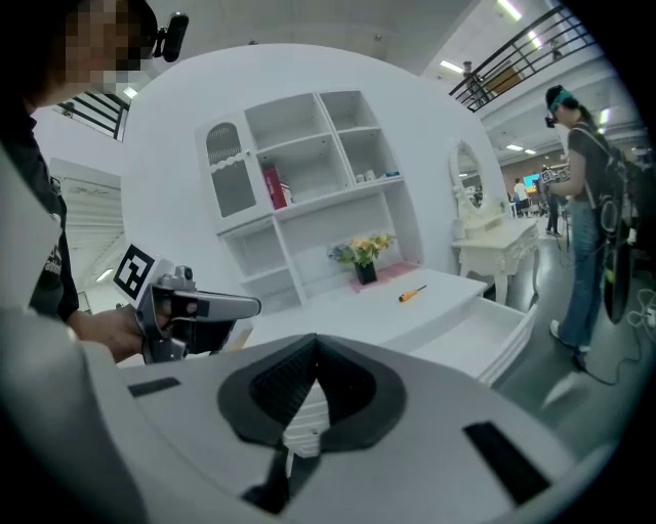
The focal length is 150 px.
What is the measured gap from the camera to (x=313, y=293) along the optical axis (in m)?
0.979

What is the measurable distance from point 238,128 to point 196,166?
508 mm

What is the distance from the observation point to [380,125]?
663 millimetres

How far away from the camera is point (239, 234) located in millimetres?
779

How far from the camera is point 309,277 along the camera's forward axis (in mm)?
980

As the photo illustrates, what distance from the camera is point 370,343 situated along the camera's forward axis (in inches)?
16.54

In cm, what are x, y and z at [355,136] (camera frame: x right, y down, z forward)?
(18.6, -69.6, 71.4)

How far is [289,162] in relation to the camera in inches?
32.31

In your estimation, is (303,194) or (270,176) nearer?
(270,176)

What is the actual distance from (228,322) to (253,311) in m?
0.053

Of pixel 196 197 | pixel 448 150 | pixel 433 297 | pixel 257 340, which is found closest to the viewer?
pixel 433 297

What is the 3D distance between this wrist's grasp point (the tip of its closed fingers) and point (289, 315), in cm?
71.9

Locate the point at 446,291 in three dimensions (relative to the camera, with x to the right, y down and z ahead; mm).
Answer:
(495, 116, 515)

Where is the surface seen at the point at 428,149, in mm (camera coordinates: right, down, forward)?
(859, -899, 937)

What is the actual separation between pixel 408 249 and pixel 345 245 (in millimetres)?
403

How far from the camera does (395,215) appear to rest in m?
0.917

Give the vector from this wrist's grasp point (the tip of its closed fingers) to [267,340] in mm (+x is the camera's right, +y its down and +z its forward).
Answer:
(-221, 275, 484)

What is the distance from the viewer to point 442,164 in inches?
37.92

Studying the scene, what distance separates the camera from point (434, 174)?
0.968 m

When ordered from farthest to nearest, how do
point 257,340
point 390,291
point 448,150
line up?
point 448,150, point 390,291, point 257,340

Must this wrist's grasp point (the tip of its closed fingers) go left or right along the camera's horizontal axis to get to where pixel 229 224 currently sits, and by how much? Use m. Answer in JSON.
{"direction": "left", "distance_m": 0.425}

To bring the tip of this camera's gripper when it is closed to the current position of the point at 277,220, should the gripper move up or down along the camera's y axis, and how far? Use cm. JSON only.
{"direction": "up", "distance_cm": 25.5}

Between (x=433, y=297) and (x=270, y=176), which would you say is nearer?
(x=433, y=297)

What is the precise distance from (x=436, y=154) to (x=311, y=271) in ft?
4.522

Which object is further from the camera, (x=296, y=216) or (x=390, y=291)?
(x=296, y=216)

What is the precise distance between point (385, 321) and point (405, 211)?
0.641m

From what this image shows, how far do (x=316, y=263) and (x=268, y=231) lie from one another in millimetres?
355
